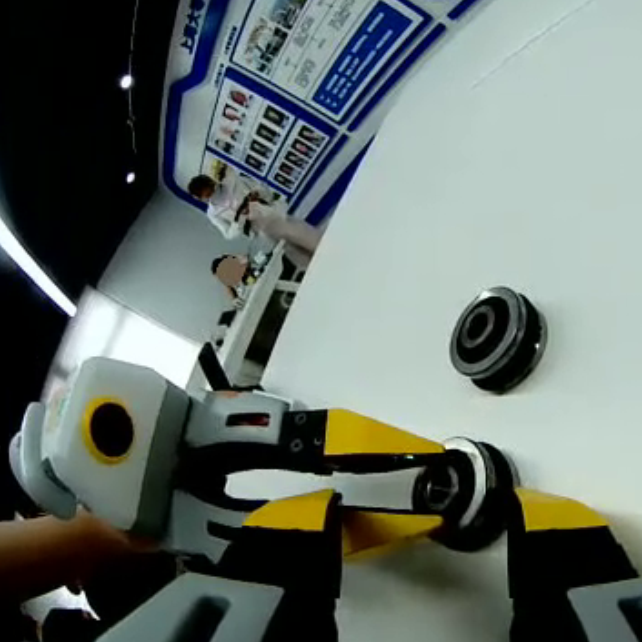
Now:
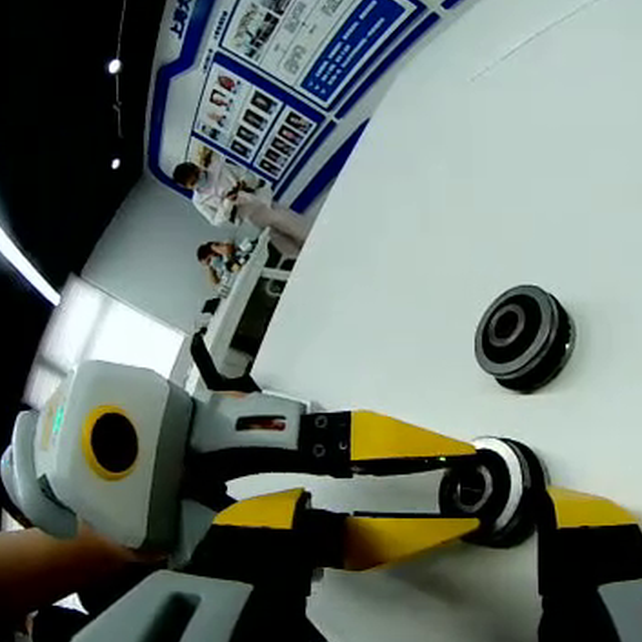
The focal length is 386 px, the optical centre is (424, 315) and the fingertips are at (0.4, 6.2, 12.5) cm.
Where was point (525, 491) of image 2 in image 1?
[489, 491]
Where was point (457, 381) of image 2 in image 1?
[430, 381]
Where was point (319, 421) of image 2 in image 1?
[299, 418]
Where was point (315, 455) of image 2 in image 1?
[292, 450]
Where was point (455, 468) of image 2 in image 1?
[428, 468]
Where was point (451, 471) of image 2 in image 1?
[425, 471]
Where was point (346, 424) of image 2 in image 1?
[323, 421]
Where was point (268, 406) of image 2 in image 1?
[255, 404]
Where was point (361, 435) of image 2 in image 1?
[335, 432]
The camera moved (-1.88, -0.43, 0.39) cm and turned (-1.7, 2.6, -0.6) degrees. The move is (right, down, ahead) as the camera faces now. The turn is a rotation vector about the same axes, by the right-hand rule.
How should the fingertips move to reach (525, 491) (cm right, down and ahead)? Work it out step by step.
Same point in image 1: (489, 491)
Lens distortion: too large to triangulate
Estimated depth ~ 11.8 cm
Right of the camera ~ 3.4 cm
Down from the camera ~ 6.0 cm
Offset = (right, down, depth) - fingertips = (3.4, 6.0, 11.8) - (0.4, 6.2, 12.5) = (3.0, -0.2, -0.7) cm
Would the fingertips close on that exact spot? maybe
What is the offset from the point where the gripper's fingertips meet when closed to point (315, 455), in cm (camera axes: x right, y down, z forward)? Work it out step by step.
Same point in image 1: (292, 450)
Lens distortion: too large to triangulate
Estimated depth ~ 13.6 cm
Right of the camera ~ -4.1 cm
Down from the camera ~ 5.3 cm
Offset = (right, down, depth) - fingertips = (-4.1, 5.3, 13.6) - (0.4, 6.2, 12.5) = (-4.5, -0.9, 1.1) cm
Would the fingertips close on that exact spot? maybe
